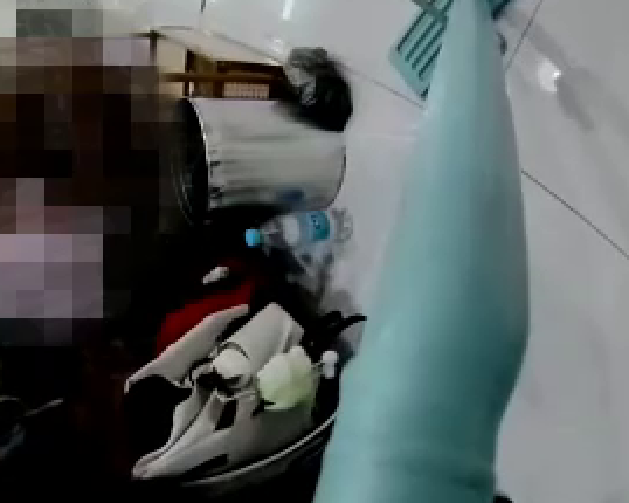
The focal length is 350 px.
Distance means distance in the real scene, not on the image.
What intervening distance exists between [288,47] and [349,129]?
0.28 meters

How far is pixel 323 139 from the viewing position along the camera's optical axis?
0.70m

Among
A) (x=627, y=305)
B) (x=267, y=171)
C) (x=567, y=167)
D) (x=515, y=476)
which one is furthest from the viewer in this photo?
(x=267, y=171)

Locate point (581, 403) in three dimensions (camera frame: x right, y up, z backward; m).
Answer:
(0.369, -0.186, -0.374)

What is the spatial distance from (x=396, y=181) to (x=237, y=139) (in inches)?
10.91

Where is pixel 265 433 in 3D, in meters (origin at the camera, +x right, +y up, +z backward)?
(-0.089, -0.297, -0.535)

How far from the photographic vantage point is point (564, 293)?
399 millimetres

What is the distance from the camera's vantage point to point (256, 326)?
59.5cm

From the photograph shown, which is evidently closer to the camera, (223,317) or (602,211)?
(602,211)

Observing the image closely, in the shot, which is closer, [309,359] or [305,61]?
[309,359]

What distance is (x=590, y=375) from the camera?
14.42 inches

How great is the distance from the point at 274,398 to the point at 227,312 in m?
0.18

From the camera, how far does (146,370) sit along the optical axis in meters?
0.54

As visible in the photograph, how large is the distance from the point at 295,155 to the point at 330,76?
173 mm

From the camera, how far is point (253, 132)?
0.64 metres

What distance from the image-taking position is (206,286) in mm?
694

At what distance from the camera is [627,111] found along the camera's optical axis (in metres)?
0.32

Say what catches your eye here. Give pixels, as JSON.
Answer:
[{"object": "teal shaft", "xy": [424, 342]}]
